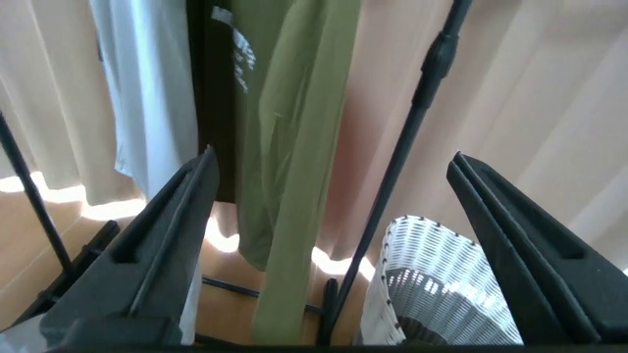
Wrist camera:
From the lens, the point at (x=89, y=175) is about 93.8 cm away.
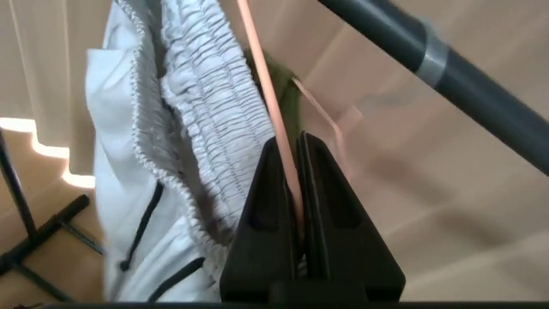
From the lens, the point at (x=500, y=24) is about 33.9 cm away.
